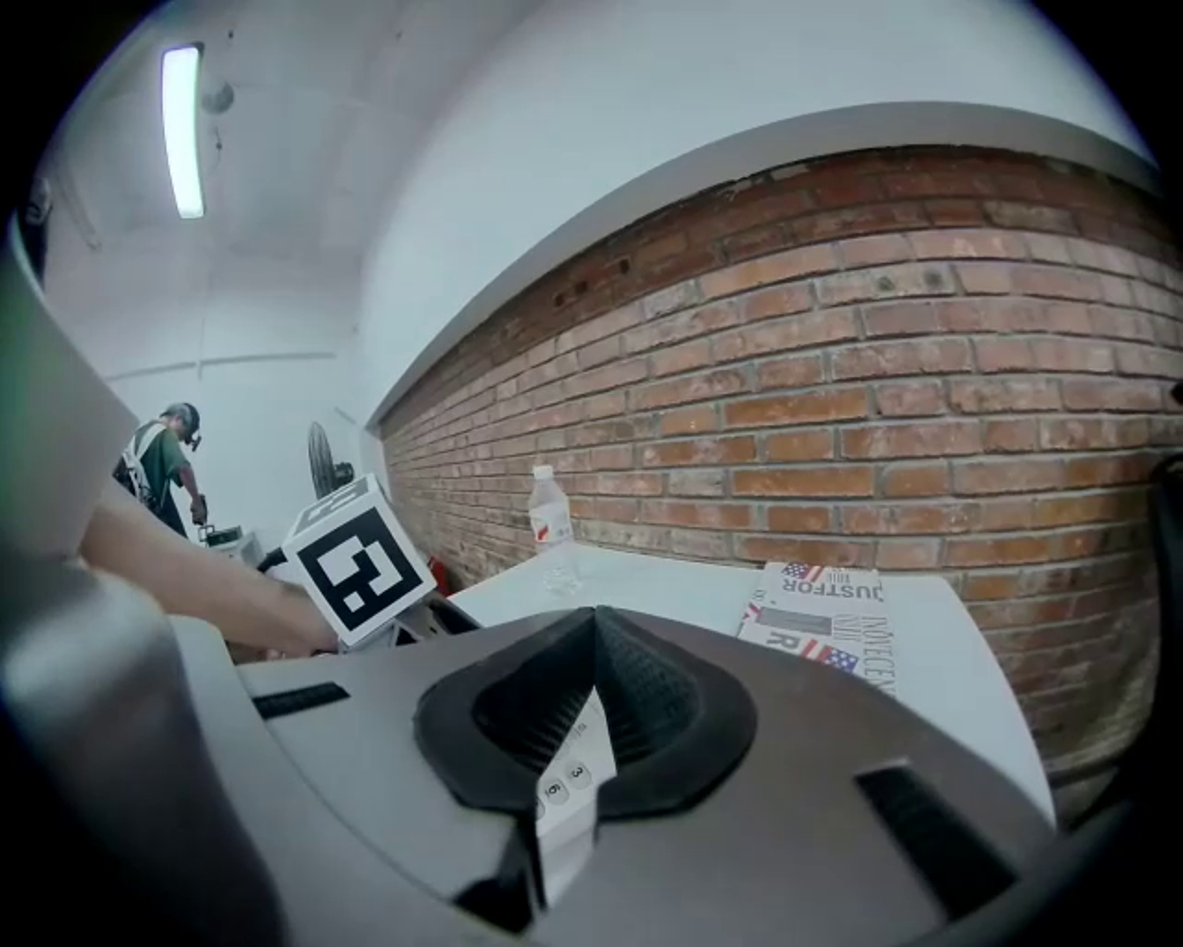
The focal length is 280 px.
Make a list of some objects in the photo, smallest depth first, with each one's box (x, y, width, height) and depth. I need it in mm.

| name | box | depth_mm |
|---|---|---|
| white marker cube | [283, 474, 153, 172] | 118 |
| clear plastic bottle | [529, 464, 50, 132] | 453 |

